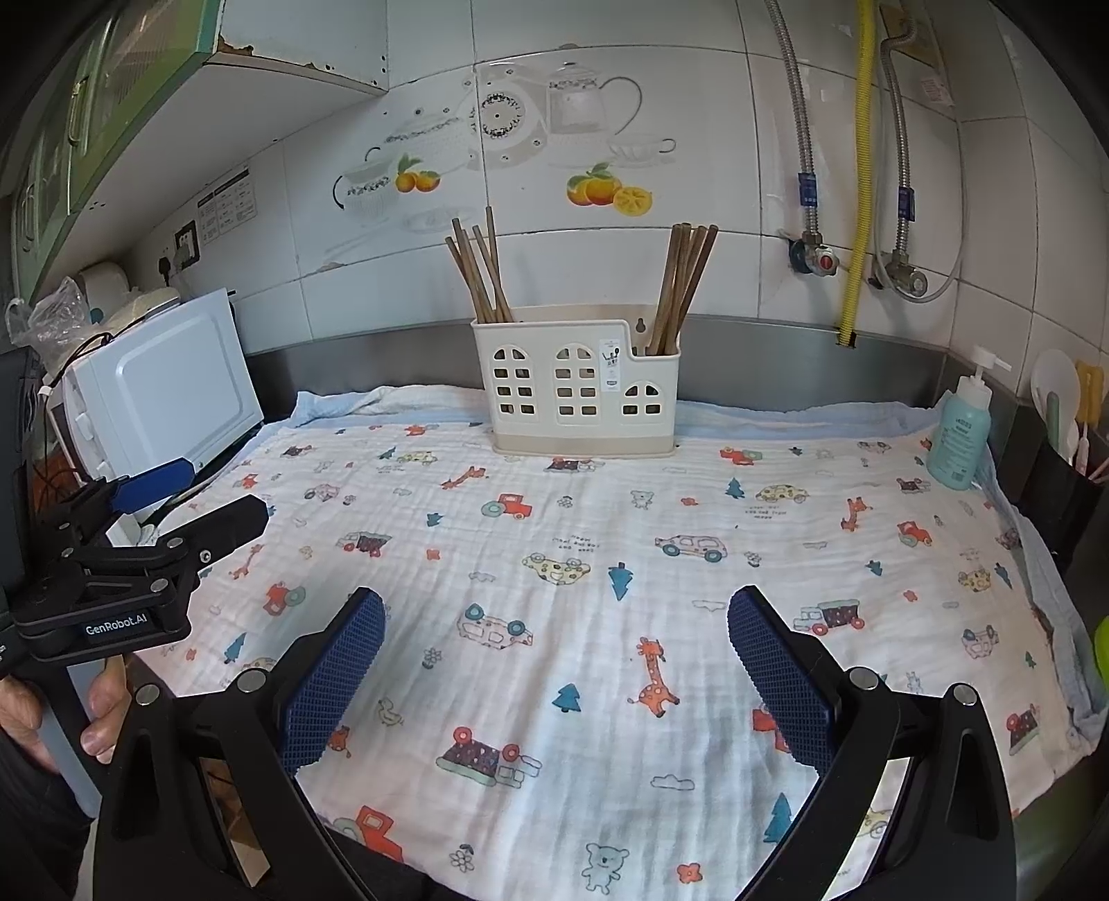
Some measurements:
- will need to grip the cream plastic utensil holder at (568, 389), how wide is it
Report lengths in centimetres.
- 19 centimetres
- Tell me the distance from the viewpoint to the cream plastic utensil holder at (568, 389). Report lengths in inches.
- 16 inches
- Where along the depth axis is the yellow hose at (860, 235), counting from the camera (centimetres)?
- 35 centimetres
